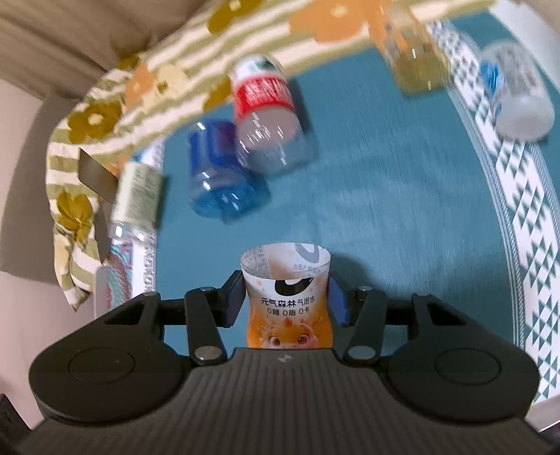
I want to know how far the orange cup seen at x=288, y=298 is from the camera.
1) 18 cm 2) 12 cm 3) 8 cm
2) 12 cm
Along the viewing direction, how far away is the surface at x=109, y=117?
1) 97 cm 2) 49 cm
1) 97 cm
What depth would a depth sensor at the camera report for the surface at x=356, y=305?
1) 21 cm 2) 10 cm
2) 10 cm
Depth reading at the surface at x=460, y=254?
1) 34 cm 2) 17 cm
2) 17 cm
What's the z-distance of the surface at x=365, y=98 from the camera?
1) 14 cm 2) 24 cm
2) 24 cm
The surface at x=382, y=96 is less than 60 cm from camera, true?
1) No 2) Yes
2) Yes
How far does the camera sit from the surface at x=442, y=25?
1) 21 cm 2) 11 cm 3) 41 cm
1) 21 cm
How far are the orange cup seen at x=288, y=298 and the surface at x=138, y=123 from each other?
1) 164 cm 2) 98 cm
2) 98 cm
